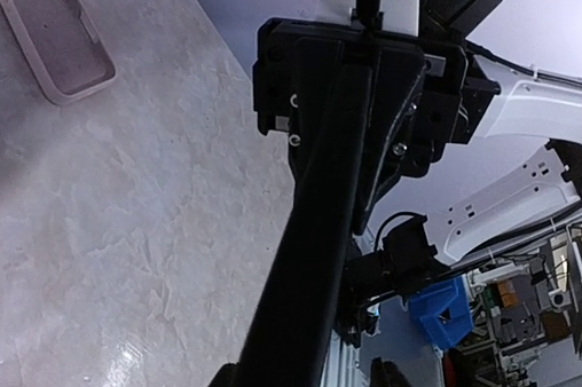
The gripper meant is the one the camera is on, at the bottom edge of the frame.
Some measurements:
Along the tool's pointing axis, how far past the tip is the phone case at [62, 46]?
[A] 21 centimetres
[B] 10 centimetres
A

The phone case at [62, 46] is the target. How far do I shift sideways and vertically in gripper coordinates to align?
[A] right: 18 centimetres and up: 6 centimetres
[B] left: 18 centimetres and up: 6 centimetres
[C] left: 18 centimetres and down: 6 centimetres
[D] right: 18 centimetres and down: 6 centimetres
B

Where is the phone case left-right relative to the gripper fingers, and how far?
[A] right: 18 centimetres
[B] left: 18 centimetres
B

